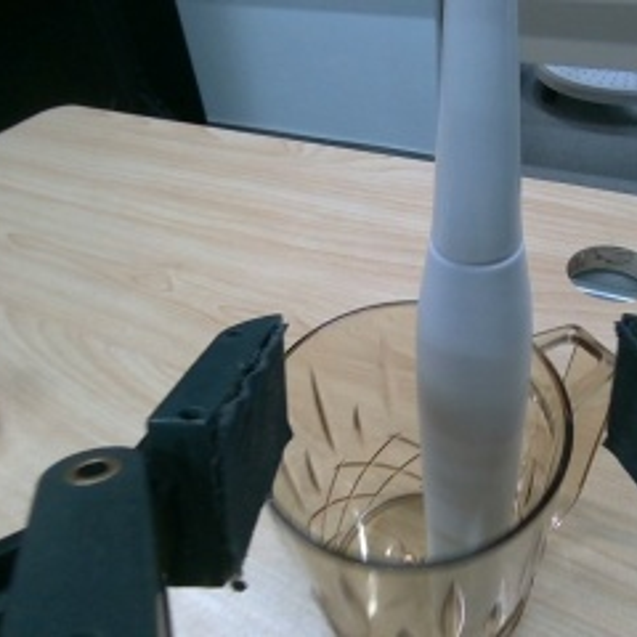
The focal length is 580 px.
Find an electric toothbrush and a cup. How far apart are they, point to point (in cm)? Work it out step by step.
Electric toothbrush: at (473, 325), depth ≈ 10.8 cm
Cup: at (349, 508), depth ≈ 21.2 cm
Difference in the image plane ≈ 7.6 cm
Depth difference = 21.2 - 10.8 = 10.4 cm
Distance = sqrt(difference in the image plane^2 + depth difference^2) = sqrt(7.6^2 + 10.4^2) = 12.9 cm
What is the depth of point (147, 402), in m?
0.28
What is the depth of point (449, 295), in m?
0.11
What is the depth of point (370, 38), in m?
1.31
